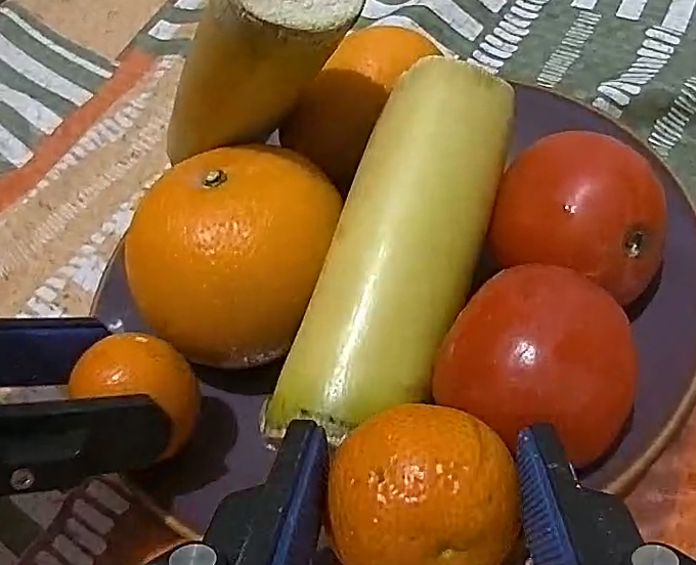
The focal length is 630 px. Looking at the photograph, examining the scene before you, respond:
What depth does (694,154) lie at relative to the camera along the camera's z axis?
0.216 metres

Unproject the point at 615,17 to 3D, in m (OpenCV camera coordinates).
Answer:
(0.127, -0.129, 0.268)

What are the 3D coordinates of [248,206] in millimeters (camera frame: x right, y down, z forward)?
(-26, -20, 162)

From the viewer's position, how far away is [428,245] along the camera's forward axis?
5.78 inches

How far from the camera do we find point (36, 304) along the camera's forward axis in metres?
0.238

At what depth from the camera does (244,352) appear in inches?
6.53

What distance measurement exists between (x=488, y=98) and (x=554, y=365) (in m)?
0.075

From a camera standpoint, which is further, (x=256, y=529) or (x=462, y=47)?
(x=462, y=47)

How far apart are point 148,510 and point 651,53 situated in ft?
0.882

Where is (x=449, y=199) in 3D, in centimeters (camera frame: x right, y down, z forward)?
(2.4, -2.0, 15.0)

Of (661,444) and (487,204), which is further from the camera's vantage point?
(487,204)

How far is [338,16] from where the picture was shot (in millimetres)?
141

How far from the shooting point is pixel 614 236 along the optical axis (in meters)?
0.144

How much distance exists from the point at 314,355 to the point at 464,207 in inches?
1.97

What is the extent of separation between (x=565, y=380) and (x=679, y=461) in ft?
0.139

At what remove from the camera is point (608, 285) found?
14.6cm

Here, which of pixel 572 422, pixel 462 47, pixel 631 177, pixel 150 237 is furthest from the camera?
pixel 462 47

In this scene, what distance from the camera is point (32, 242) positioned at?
0.859ft

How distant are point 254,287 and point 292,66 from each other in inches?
2.17

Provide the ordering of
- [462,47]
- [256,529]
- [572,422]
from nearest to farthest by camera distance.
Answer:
1. [256,529]
2. [572,422]
3. [462,47]

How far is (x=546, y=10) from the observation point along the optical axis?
285mm

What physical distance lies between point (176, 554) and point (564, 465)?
0.063 meters

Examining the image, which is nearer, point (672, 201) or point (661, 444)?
point (661, 444)
